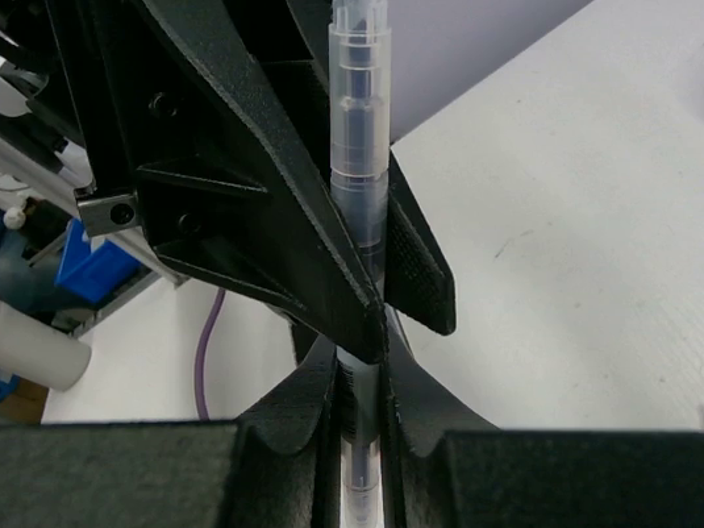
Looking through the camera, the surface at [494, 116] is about 61 centimetres away.
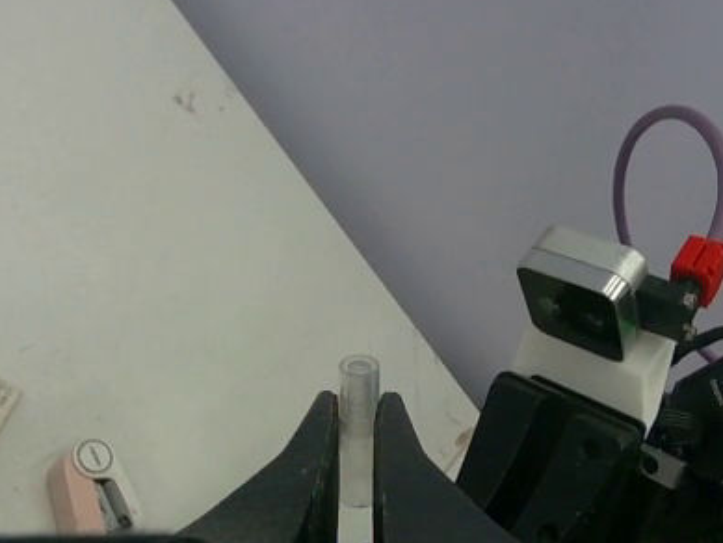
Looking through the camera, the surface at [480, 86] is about 74 centimetres away.
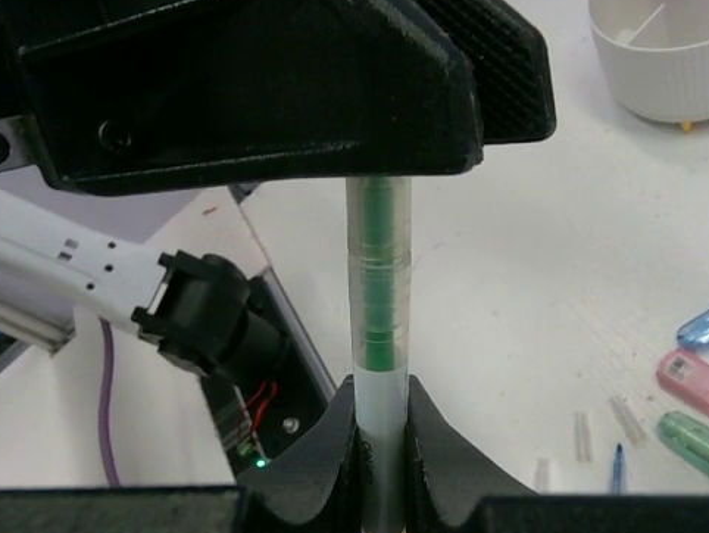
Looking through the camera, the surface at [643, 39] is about 41 centimetres away.
